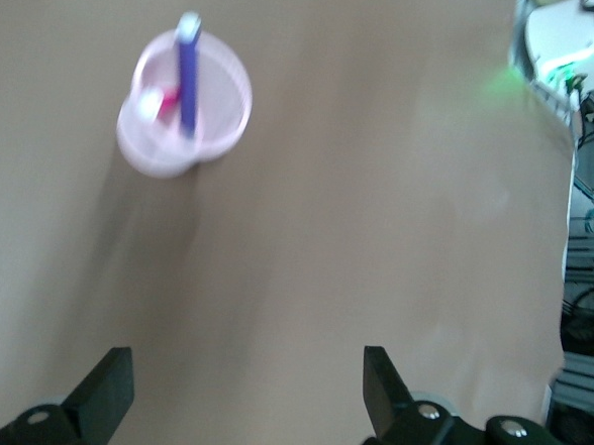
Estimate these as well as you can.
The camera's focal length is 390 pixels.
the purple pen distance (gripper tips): 19.9 cm
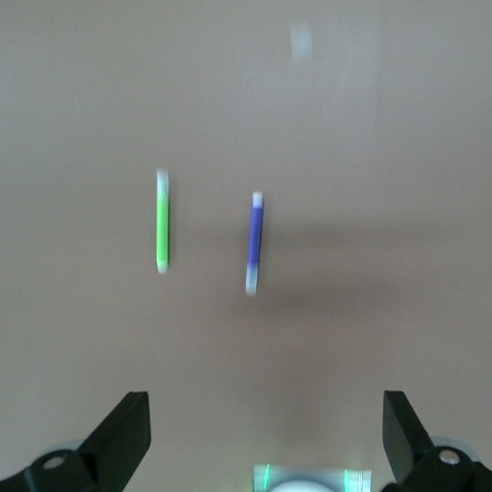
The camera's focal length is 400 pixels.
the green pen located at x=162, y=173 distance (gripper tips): 42.9 cm
